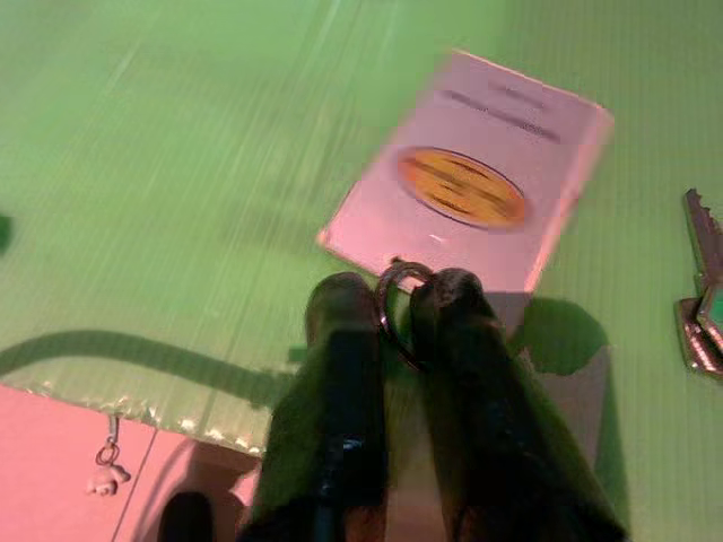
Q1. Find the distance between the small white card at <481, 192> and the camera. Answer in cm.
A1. 13.0 cm

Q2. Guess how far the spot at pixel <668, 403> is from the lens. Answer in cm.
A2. 11.1 cm

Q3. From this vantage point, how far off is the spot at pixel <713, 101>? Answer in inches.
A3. 6.1 in

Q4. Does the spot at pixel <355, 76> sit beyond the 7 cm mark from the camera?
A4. yes

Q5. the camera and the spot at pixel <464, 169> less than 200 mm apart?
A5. yes

